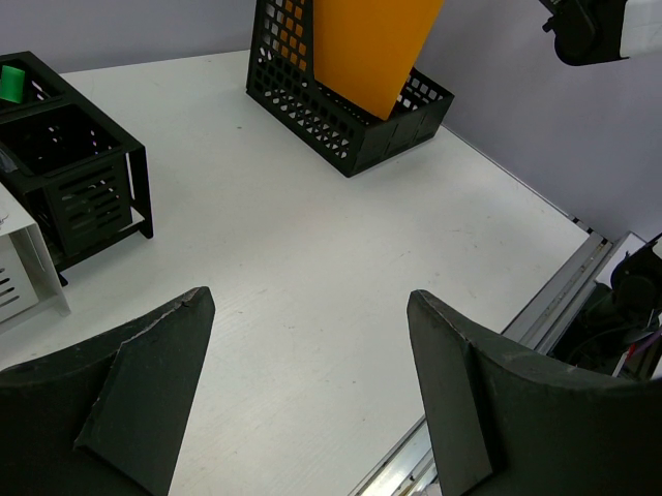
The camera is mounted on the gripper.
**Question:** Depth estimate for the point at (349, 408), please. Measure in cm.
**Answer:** The depth is 39.7 cm.

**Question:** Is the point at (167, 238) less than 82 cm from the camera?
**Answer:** Yep.

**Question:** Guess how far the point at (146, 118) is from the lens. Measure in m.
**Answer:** Its depth is about 0.598 m.

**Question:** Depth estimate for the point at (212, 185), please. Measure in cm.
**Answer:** Close to 54.4 cm.

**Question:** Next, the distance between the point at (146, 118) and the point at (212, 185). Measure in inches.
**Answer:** Straight line: 6.6 in.

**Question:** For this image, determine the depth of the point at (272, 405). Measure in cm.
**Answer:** The depth is 38.0 cm.

